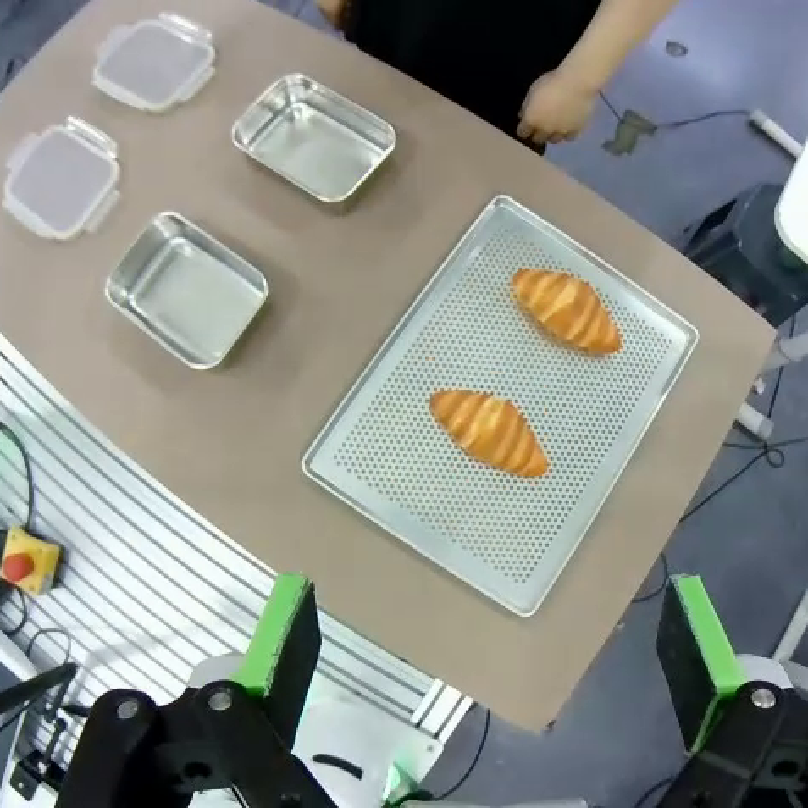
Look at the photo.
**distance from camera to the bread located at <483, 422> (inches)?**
That's 25 inches.

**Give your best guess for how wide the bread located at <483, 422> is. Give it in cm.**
It measures about 7 centimeters.

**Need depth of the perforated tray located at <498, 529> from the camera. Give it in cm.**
It's roughly 68 centimeters from the lens.

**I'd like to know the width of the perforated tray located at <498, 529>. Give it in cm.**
Around 31 centimeters across.

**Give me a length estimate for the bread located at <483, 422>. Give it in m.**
Roughly 0.13 meters.

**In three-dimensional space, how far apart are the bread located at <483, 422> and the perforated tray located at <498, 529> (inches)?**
roughly 5 inches

